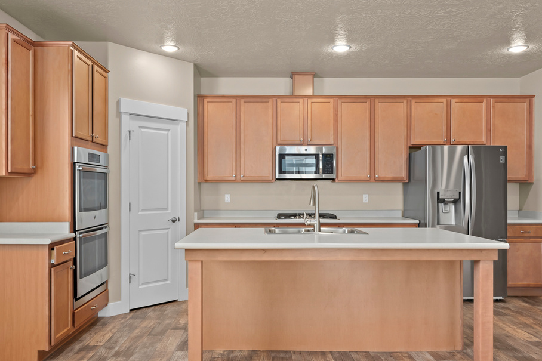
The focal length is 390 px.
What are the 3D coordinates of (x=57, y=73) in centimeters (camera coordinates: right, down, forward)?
(-163, -82, 294)

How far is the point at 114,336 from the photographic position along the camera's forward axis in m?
3.20

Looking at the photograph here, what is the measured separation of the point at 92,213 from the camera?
3317 mm

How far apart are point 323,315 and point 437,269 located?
0.89 meters

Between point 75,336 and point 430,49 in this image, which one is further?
point 430,49

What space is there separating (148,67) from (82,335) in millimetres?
2647

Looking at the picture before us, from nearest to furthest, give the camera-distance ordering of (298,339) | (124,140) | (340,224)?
(298,339) → (124,140) → (340,224)

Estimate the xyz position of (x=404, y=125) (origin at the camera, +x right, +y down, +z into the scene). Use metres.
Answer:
(1.62, -0.67, 4.83)

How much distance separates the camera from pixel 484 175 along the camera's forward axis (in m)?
4.38

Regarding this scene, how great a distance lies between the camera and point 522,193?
5.18 m

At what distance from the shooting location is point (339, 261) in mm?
2853

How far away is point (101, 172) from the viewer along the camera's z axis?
138 inches

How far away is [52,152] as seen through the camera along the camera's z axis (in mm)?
2939

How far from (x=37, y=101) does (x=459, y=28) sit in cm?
355

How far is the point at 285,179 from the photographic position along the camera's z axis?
15.6 ft

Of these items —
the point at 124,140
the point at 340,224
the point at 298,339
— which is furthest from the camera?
the point at 340,224

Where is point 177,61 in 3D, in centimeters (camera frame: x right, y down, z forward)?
(-104, -131, 432)

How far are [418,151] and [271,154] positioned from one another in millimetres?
1733

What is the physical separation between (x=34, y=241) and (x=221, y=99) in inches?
108

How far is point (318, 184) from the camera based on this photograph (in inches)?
203

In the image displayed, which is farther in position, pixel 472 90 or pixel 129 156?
pixel 472 90

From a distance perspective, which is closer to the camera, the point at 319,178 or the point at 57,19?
the point at 57,19

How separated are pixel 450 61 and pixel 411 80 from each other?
72cm
